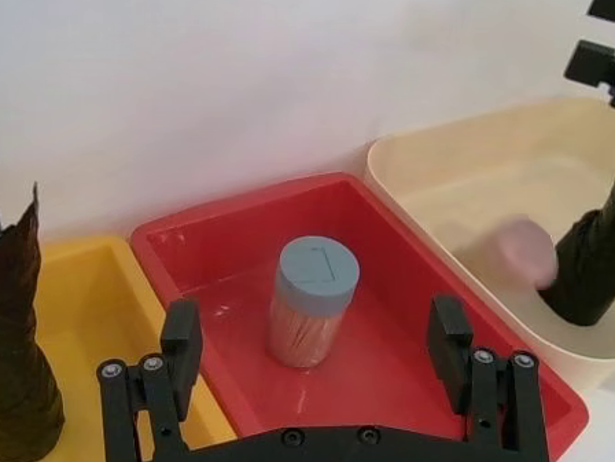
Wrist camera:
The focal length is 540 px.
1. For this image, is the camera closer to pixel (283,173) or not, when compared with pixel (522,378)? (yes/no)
No
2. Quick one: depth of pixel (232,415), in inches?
10.5 inches
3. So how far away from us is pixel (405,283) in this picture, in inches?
15.6 inches
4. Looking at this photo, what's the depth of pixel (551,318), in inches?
18.7 inches
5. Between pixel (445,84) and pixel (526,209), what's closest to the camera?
Pixel (445,84)
